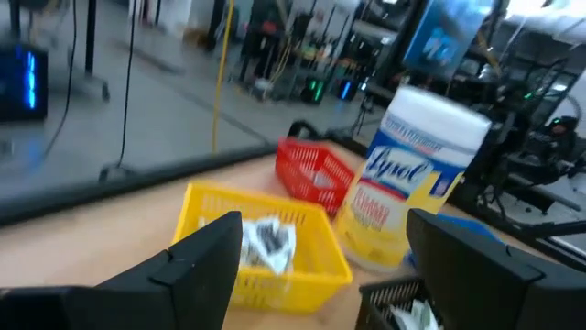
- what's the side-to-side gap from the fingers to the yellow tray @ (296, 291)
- Left 10 mm.
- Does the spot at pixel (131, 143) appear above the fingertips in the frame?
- Yes.
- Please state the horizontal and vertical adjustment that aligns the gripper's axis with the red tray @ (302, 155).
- Right 1 mm and down 106 mm.
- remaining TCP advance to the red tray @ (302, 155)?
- Around 415 mm.
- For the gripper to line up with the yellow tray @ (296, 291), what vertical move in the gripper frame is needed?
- Down 125 mm.
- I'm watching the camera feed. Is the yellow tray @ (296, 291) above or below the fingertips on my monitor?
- Below.
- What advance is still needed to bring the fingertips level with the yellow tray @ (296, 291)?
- Around 99 mm.
